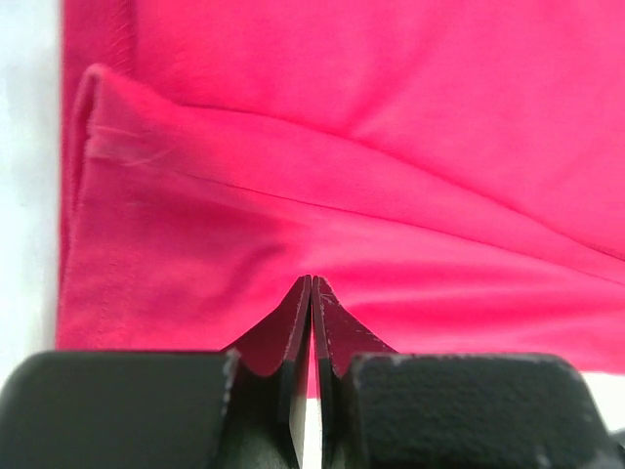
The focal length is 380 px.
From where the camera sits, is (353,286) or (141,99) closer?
(141,99)

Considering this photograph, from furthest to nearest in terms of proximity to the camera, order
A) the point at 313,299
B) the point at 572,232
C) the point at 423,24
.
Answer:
the point at 572,232 > the point at 423,24 > the point at 313,299

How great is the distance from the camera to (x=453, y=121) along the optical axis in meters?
0.167

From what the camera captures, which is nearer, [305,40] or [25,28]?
[25,28]

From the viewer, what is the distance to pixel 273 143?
131 millimetres

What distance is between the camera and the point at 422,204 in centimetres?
17.0

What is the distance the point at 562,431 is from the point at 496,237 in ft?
0.610

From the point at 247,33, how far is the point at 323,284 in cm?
8.7

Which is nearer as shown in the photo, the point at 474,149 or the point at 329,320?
the point at 329,320

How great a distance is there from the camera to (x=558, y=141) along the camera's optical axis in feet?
0.641

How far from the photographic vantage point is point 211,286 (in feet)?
0.489

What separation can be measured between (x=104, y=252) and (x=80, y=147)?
0.035 meters

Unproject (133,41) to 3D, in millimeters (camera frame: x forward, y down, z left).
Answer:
(112, -59, 54)

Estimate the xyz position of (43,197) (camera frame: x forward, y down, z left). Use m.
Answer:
(0.119, -0.013, 0.085)

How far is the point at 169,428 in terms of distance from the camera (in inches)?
1.15

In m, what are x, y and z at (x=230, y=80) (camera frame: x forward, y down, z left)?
(0.127, -0.053, 0.028)

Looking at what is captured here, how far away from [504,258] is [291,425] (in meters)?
0.180

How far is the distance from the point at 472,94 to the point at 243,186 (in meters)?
0.110

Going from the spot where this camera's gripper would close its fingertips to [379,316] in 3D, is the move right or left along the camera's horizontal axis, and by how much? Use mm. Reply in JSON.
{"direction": "right", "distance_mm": 35}

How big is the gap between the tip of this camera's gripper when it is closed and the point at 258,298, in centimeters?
2.5

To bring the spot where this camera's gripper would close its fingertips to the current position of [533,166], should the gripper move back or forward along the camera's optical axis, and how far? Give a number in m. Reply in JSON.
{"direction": "forward", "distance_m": 0.047}

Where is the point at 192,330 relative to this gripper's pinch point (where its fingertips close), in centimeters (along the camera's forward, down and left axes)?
(0.3, 1.9, 4.7)

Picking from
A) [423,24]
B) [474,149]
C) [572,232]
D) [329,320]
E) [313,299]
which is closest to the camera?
[329,320]

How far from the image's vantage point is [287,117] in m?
0.139

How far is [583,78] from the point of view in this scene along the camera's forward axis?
18.4 centimetres

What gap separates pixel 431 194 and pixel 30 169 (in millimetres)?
149

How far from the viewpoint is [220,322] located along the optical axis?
0.156 m
